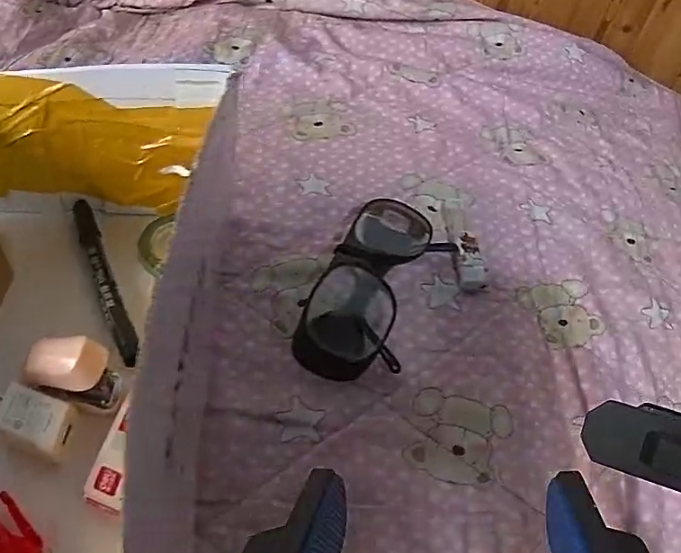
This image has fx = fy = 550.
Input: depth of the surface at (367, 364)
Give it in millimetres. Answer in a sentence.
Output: Seen from the camera, the surface at (367, 364) lies at a depth of 312 millimetres.
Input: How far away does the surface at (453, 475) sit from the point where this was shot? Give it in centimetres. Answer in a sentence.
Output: Seen from the camera, the surface at (453, 475) lies at a depth of 28.2 centimetres.
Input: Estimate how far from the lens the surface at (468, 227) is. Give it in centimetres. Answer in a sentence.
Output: In this image, the depth of the surface at (468, 227) is roughly 40.2 centimetres.
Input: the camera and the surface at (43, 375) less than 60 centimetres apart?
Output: Yep.
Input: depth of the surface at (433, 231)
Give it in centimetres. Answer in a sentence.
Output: Relative to the camera, the surface at (433, 231) sits at a depth of 39.4 centimetres.
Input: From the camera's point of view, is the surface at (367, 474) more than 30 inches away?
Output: Nope.
